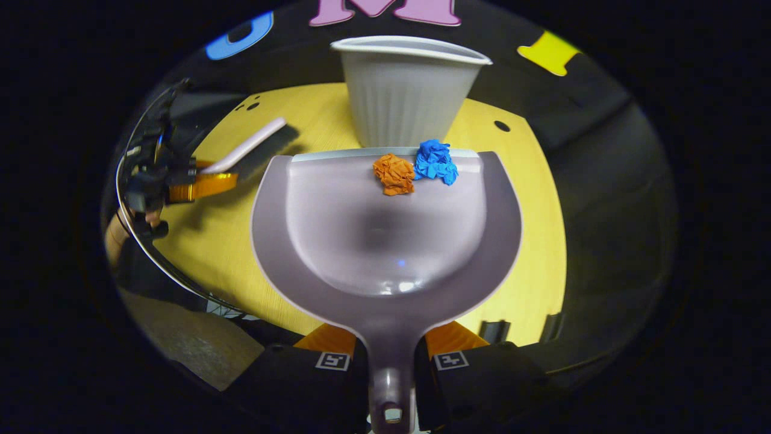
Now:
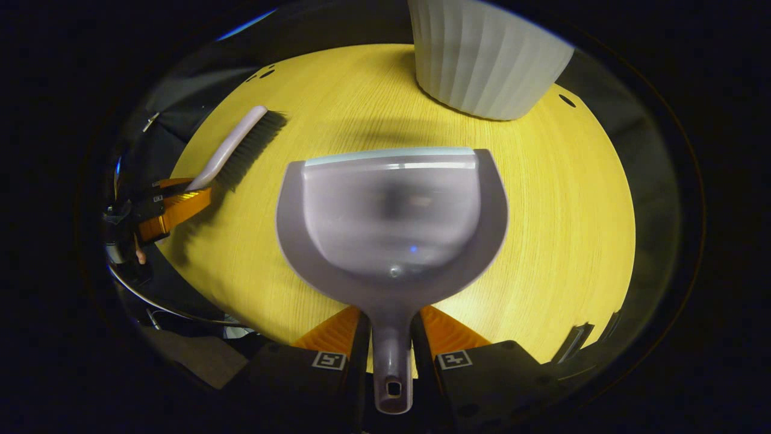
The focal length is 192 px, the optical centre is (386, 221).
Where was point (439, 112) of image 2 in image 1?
hidden
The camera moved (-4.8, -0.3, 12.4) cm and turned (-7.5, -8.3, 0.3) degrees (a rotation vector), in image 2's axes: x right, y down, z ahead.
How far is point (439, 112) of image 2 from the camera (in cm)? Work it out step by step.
In image 1: hidden, so can't triangulate
Estimated depth ≈ 19.2 cm
